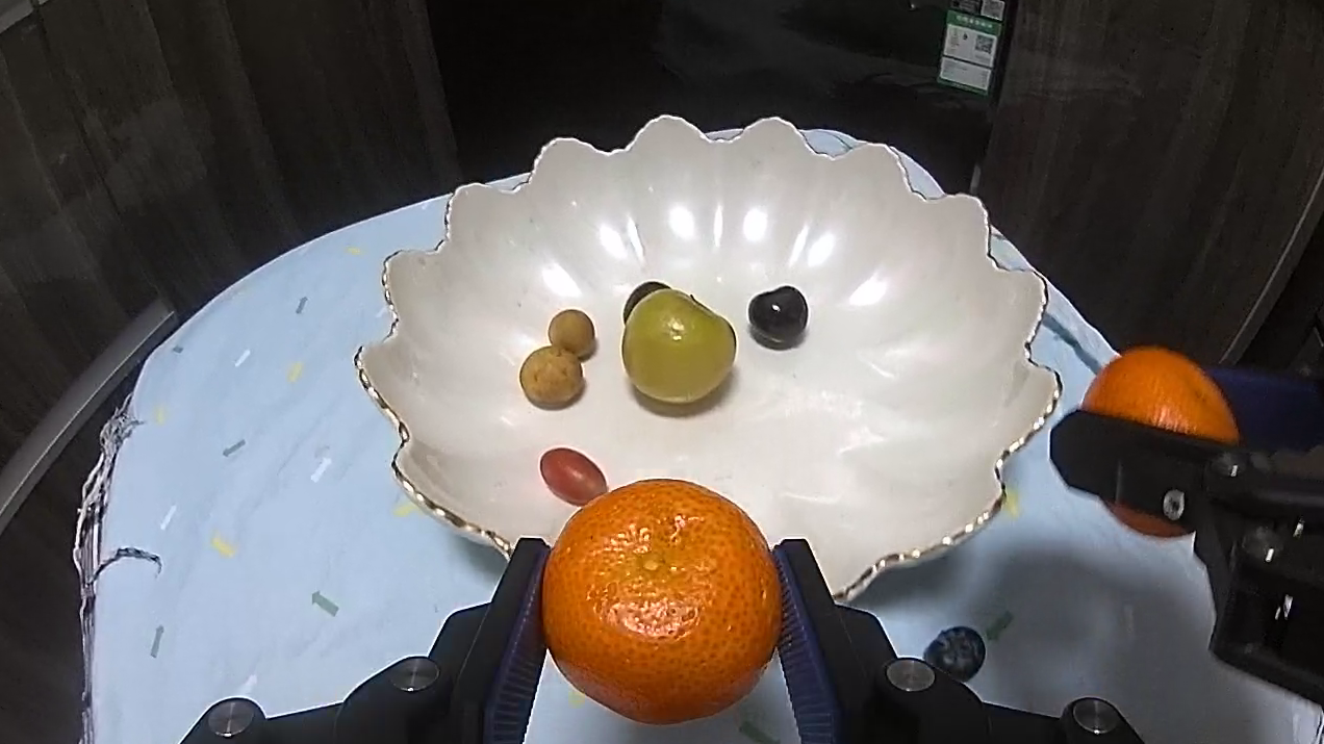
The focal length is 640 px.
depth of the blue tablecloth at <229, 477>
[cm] 26.9 centimeters.
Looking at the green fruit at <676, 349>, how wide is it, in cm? 4.8 centimeters.
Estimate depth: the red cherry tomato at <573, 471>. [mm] 246 millimeters.
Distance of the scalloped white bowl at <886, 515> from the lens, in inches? 9.0 inches.
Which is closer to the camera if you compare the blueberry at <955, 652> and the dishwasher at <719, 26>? The blueberry.
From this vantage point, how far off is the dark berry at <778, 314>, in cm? 29.2 centimeters.
